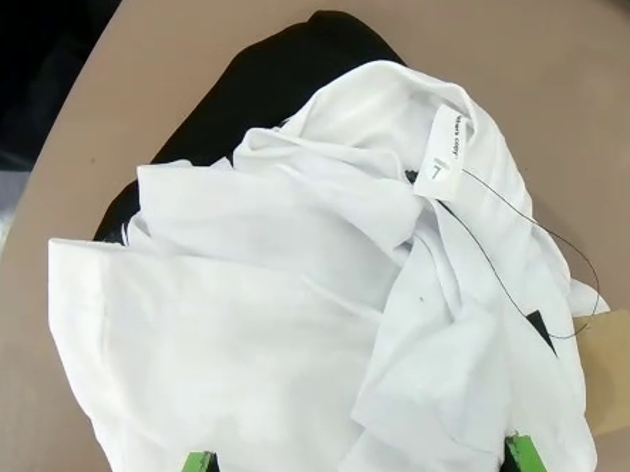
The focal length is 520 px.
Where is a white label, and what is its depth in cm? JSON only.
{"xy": [440, 165], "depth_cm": 17.1}
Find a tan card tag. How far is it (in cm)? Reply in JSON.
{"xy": [610, 368], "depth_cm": 20.5}
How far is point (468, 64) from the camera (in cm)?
25.0
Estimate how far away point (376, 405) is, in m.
0.142
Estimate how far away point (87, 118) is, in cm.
28.4
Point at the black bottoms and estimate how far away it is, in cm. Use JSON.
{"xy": [287, 64], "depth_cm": 23.1}
